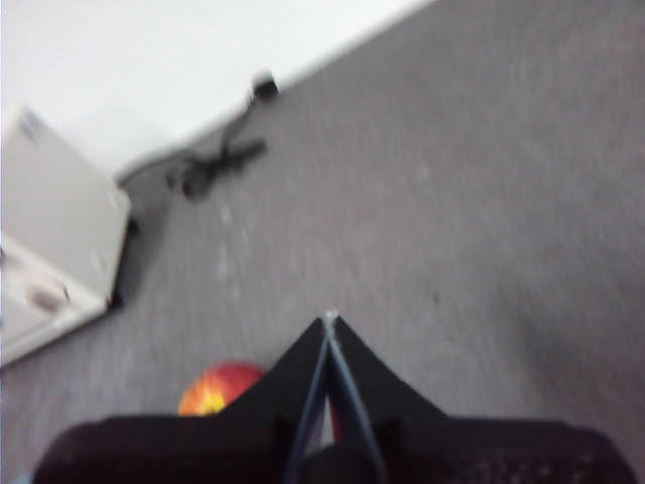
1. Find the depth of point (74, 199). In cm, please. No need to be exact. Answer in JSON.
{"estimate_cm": 52}
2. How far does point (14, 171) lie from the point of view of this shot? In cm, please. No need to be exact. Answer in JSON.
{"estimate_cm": 45}
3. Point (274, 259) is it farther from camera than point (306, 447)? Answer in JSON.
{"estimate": true}
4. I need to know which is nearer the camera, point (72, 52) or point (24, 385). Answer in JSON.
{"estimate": "point (24, 385)"}
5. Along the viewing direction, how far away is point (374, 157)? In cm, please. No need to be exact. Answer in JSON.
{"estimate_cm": 50}
